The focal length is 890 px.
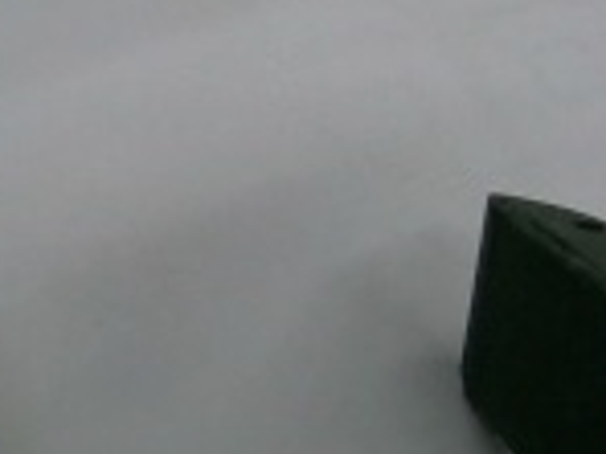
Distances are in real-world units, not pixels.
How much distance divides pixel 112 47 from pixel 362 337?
56 millimetres

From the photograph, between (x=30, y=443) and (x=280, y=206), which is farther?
(x=280, y=206)

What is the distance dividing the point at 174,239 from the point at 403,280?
3.0 centimetres

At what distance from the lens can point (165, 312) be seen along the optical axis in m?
0.11

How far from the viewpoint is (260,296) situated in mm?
117

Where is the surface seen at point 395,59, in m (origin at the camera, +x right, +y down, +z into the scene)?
(0.013, -0.025, 0.140)

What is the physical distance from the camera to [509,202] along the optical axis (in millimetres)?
95

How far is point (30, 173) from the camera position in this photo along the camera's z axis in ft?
0.39

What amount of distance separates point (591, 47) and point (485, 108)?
0.83 inches

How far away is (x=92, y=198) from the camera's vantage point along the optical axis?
0.12 meters

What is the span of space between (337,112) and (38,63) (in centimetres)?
4.5

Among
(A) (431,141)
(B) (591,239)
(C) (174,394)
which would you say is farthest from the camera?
(A) (431,141)

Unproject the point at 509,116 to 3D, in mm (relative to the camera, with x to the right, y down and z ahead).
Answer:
(28, -16, 138)

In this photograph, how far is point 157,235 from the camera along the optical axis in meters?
0.12

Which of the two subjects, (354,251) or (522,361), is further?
(354,251)

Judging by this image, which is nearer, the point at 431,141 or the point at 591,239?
the point at 591,239

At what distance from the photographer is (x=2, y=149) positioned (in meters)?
0.12

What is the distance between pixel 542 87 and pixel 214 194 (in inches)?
2.05

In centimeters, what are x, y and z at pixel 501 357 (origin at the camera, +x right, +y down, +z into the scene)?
(1.8, 1.3, 9.4)

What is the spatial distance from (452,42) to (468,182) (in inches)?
0.97

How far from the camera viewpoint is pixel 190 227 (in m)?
0.12

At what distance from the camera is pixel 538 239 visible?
0.288 feet

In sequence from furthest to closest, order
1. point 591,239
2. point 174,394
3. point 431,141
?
point 431,141 → point 174,394 → point 591,239
